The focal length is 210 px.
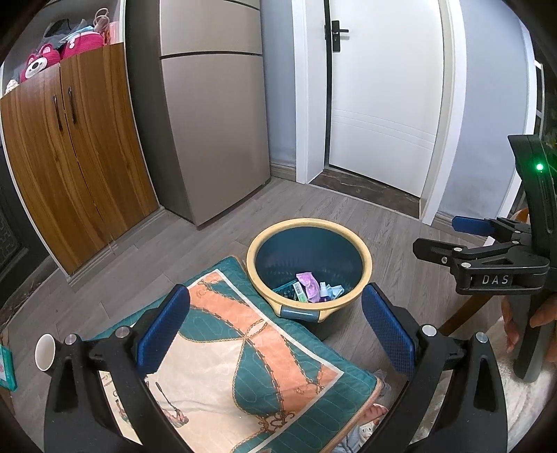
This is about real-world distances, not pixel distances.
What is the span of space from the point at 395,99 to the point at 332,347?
4.084 ft

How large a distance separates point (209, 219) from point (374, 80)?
3.939ft

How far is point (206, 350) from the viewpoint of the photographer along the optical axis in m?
0.312

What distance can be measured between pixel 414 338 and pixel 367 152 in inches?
54.20

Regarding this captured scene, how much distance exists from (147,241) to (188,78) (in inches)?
29.15

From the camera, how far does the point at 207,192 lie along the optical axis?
892 millimetres

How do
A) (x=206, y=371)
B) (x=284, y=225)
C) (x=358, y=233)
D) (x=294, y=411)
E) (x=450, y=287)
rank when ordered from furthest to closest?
(x=358, y=233)
(x=450, y=287)
(x=284, y=225)
(x=206, y=371)
(x=294, y=411)

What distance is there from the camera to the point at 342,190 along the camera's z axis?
118.0 cm

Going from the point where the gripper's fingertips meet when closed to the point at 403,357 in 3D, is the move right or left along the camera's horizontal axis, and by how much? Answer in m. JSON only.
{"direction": "right", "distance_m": 0.052}

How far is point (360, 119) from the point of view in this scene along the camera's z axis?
1.132m

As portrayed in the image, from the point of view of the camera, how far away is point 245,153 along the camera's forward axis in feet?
3.293

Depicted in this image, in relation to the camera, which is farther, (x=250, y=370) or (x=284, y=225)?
(x=284, y=225)

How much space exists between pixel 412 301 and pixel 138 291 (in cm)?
99.2

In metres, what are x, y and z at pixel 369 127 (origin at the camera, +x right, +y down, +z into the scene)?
(0.576, -0.623, 1.119)

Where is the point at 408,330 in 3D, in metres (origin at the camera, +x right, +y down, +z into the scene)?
(0.055, 0.043, 0.070)

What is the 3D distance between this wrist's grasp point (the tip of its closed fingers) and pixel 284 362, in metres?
0.238

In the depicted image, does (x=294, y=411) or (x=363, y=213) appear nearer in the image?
(x=294, y=411)

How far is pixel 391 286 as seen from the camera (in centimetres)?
65.5

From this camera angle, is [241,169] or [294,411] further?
[241,169]

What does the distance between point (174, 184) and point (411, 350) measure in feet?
3.100

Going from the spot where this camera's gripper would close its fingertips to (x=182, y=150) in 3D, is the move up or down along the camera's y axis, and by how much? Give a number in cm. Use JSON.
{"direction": "up", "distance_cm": 32.7}

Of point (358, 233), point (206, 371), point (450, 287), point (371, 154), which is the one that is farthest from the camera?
point (371, 154)

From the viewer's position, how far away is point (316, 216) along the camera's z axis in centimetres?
99.3

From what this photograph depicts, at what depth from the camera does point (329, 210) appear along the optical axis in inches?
40.53

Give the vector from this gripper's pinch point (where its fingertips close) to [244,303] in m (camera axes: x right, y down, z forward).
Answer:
(-0.057, 0.105, 0.249)

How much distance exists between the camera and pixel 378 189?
1.193 meters

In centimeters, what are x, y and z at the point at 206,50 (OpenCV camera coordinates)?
(-26.8, -68.4, 57.9)
